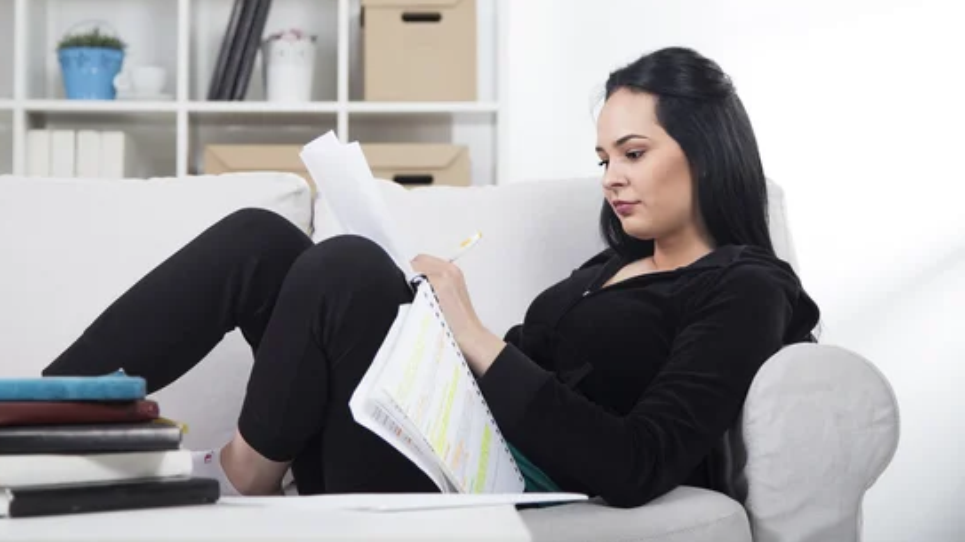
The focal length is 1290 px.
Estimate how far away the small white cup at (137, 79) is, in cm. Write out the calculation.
Endpoints: (114, 82), (167, 81)
Physical span ≈ 14.1 cm
Apparent span = sqrt((167 - 114)^2 + (82 - 81)^2) = 53 px
Distance = focal length * physical span / apparent span = 1290 * 14.1 / 53 = 343.2 cm
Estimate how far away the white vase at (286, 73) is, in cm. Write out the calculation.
Endpoints: (288, 36), (288, 102)
Physical span ≈ 17.0 cm
Apparent span = 102 - 36 = 66 px
Distance = focal length * physical span / apparent span = 1290 * 17.0 / 66 = 332.3 cm
